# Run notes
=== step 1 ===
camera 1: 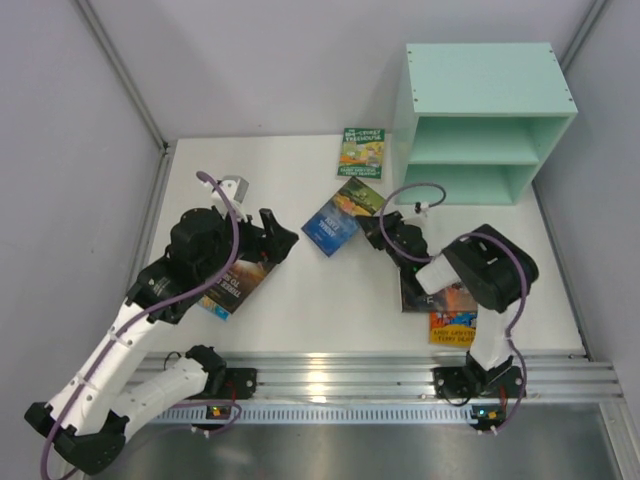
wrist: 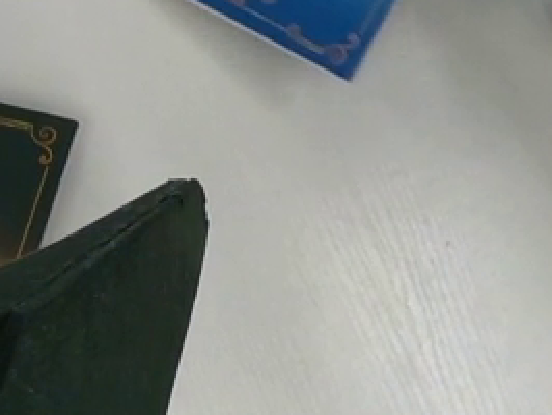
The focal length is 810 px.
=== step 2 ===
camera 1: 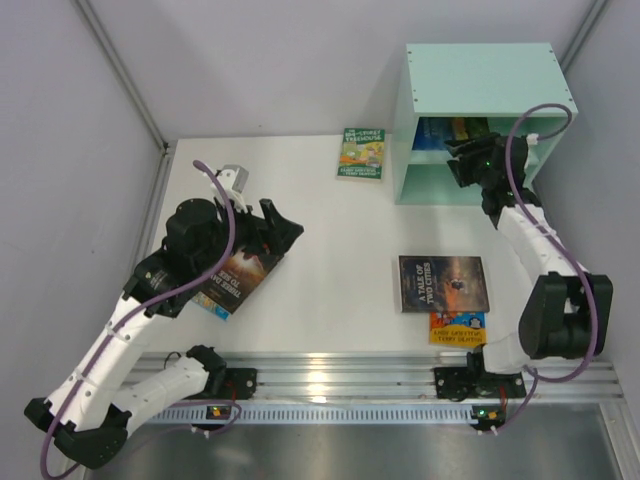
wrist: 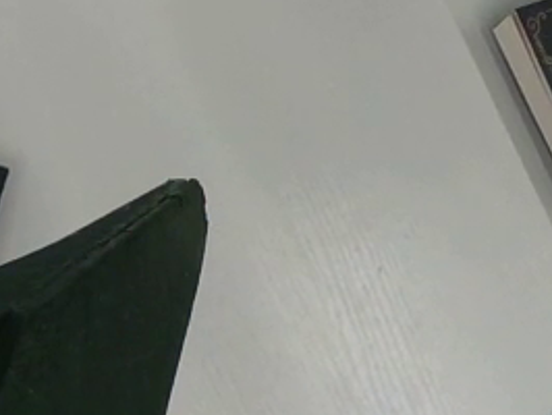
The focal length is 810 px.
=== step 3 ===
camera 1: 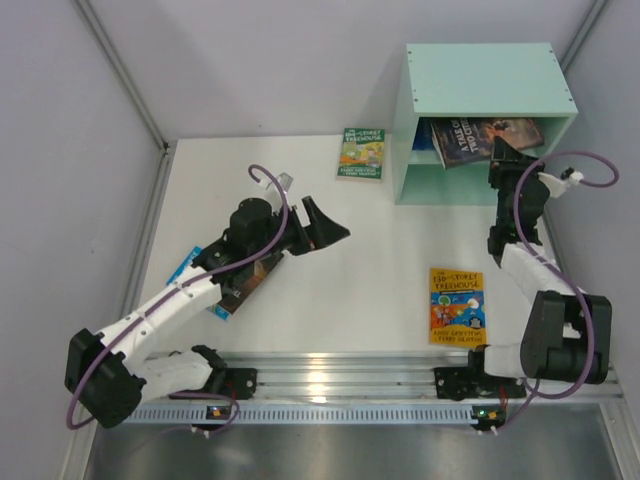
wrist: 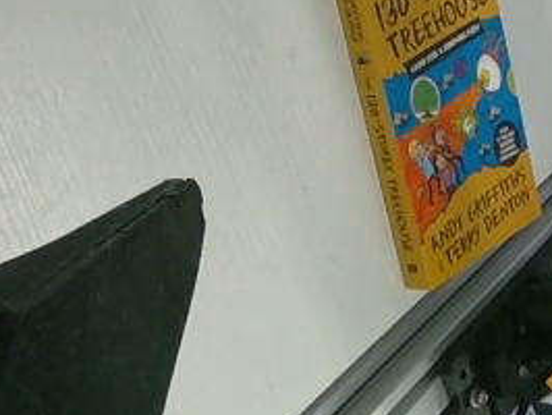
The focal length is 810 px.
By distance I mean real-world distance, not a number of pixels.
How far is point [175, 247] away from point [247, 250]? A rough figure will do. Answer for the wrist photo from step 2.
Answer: Around 32 cm
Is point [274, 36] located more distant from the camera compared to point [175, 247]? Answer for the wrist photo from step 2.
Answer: Yes
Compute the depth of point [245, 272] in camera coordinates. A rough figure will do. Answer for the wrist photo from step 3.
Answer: Around 42 cm
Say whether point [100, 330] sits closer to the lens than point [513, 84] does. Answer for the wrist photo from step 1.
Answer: Yes
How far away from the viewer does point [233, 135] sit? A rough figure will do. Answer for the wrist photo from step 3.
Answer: Around 42 cm
